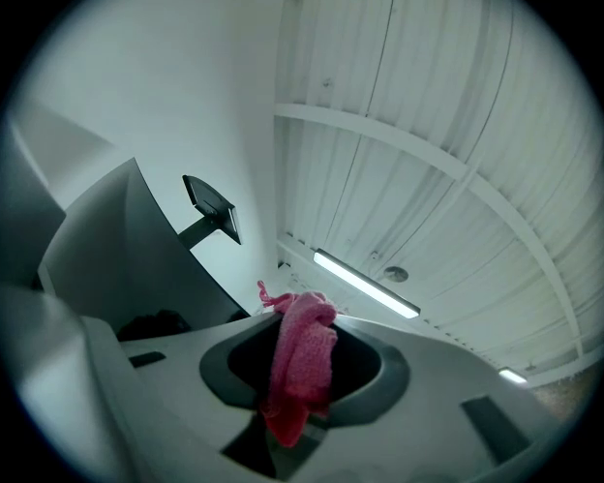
d(the spot at column 271, row 272, the spot at column 309, row 274) (m) = 0.7
d(the spot at column 412, row 228, the spot at column 306, row 205) (m) = 1.1
d(the spot at column 229, row 276, the spot at column 223, row 175) (m) = 1.2
the spot at column 306, row 205/the spot at column 271, row 272 farther from lens = spot at column 271, row 272
nearer item, the spot at column 229, row 276 vs the spot at column 252, row 281 = spot at column 229, row 276
viewer distance to the spot at column 412, row 228 (m) = 1.0
the spot at column 223, row 175 or the spot at column 309, row 274 nearer camera = spot at column 223, row 175
